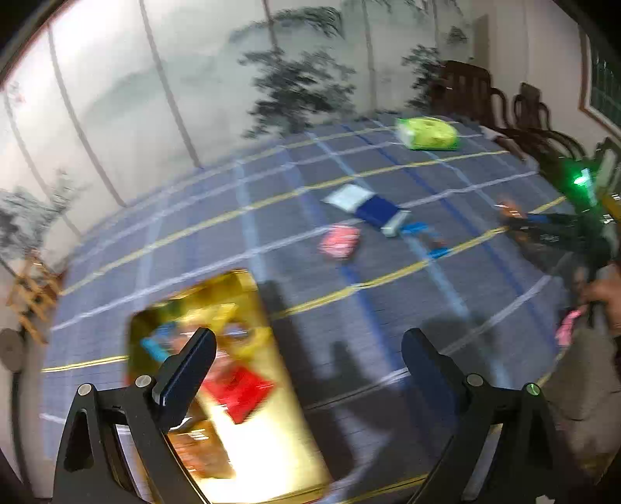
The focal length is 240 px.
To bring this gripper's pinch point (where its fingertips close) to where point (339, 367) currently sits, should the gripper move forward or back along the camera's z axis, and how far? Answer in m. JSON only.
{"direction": "forward", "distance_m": 0.087}

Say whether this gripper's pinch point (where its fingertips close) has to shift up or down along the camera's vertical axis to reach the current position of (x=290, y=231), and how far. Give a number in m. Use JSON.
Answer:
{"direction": "up", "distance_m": 0.082}

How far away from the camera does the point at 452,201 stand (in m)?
0.342

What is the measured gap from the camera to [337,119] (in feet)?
3.514

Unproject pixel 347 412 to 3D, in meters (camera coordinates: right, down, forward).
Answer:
(0.035, 0.137, 0.188)

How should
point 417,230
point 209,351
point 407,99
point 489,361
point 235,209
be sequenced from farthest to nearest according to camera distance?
point 407,99
point 235,209
point 417,230
point 489,361
point 209,351

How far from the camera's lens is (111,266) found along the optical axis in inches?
15.06

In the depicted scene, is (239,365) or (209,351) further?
(239,365)

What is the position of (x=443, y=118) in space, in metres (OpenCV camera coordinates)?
(0.464, -0.505, 0.619)

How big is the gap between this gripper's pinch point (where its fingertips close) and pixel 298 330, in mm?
125

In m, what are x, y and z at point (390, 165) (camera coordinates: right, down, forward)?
(0.162, -0.196, 0.430)

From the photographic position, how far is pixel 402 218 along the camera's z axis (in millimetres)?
310

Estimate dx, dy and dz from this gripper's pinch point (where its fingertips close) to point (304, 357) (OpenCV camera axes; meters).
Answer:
(-0.005, 0.060, 0.099)

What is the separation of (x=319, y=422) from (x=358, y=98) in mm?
1340

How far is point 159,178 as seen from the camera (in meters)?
0.982

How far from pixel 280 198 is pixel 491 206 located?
1.258 feet

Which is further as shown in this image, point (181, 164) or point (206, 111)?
point (181, 164)

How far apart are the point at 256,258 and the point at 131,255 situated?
0.294 meters

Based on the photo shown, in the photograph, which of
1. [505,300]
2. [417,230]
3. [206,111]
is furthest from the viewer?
[206,111]

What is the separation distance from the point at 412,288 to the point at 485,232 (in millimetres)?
170

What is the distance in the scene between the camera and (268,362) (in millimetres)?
230

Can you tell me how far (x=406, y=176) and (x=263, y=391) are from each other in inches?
16.38

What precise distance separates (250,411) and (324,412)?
0.070 metres

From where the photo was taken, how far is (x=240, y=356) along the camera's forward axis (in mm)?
228

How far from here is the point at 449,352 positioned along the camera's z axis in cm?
20.3

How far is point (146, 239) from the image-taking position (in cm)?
41.0

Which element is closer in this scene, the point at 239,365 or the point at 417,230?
the point at 239,365
